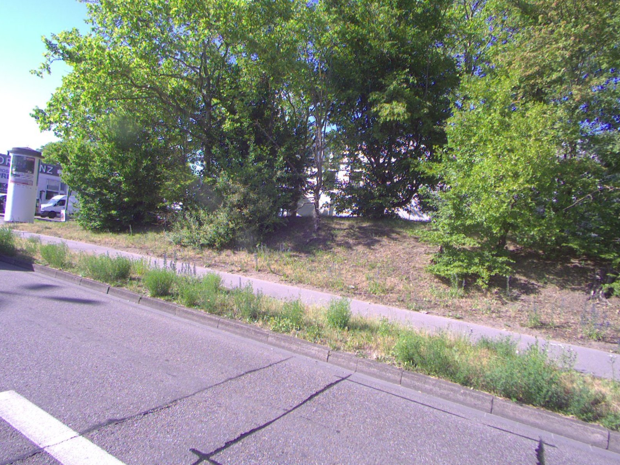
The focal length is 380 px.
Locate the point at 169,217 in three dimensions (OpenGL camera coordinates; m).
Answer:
(-5.74, 0.60, -15.33)

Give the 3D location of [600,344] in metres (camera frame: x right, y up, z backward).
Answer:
(5.41, -2.01, -7.38)

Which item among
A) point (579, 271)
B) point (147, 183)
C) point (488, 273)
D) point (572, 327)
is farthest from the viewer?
point (147, 183)

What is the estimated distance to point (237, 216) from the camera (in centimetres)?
1344

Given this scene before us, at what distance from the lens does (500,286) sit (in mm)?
9954

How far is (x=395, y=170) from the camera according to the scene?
14.5 meters

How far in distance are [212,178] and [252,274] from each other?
6.86 metres

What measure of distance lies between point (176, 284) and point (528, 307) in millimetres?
7990

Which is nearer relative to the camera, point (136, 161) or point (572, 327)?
point (572, 327)

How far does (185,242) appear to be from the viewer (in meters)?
13.5

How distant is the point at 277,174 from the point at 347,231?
12.6 ft

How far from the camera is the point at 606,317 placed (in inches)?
330

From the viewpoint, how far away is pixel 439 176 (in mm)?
11628

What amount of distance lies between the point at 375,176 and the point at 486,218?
22.4 feet

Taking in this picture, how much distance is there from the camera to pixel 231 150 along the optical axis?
48.7ft

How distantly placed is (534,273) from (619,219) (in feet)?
6.98

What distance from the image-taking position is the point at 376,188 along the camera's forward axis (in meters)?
15.8

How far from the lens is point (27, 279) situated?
7993 millimetres

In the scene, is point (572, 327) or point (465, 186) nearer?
point (572, 327)

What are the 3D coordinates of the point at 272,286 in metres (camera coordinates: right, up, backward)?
(-0.98, -1.36, -9.79)

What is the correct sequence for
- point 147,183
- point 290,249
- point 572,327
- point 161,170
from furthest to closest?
point 147,183 → point 161,170 → point 290,249 → point 572,327

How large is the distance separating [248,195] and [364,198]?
4.68 metres

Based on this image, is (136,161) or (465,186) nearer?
(465,186)
